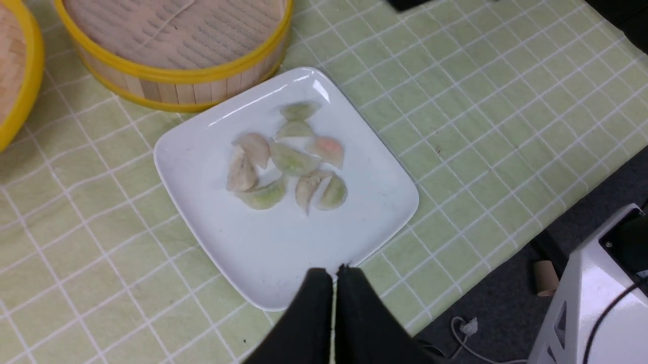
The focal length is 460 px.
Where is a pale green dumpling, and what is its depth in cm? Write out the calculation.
Location: (261, 197)
Opposite edges: (245, 203), (285, 187)
Apparent size = √((285 - 245)² + (203 - 187)²) = 43 px
True size ≈ 4.8 cm
Distance = focal length · true size / apparent size = 460 · 4.8 / 43 = 51.3 cm
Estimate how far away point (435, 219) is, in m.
0.541
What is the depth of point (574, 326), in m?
0.534
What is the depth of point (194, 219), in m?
0.474
